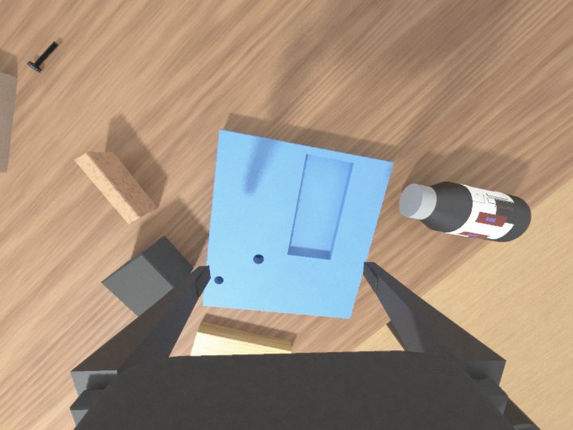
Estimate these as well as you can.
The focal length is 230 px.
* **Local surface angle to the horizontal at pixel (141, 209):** 90°
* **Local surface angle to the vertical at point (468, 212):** 87°
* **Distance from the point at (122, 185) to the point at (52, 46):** 10.9 cm
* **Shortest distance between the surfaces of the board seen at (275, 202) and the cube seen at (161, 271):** 1.4 cm
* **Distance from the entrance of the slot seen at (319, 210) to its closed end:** 0.7 cm
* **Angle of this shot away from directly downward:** 16°
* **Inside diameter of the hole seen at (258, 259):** 1.0 cm
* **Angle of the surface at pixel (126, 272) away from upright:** 90°
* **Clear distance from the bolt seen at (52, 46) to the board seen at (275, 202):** 12.7 cm
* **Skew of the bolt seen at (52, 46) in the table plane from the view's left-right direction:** 40°
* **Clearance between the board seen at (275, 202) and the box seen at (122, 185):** 5.0 cm
